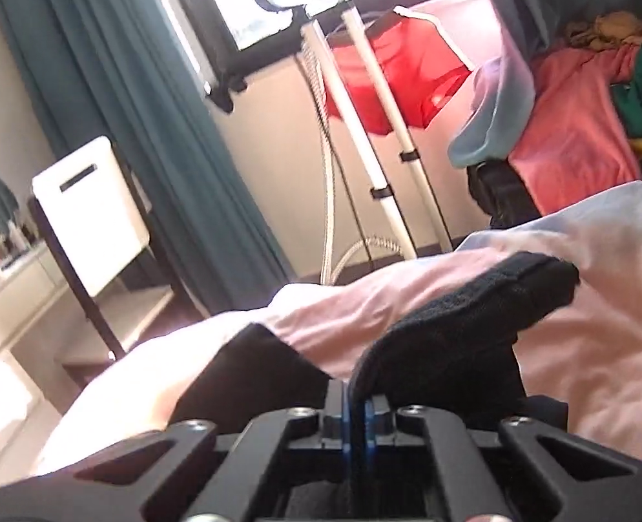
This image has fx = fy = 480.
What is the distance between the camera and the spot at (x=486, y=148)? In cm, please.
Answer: about 108.3 cm
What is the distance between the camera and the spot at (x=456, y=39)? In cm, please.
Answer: about 125.1 cm
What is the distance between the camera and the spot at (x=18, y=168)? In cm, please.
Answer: about 165.9 cm
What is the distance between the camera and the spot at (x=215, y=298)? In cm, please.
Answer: about 182.7 cm
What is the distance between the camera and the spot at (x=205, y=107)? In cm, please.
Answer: about 159.2 cm
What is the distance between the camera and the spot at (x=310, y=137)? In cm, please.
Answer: about 161.6 cm
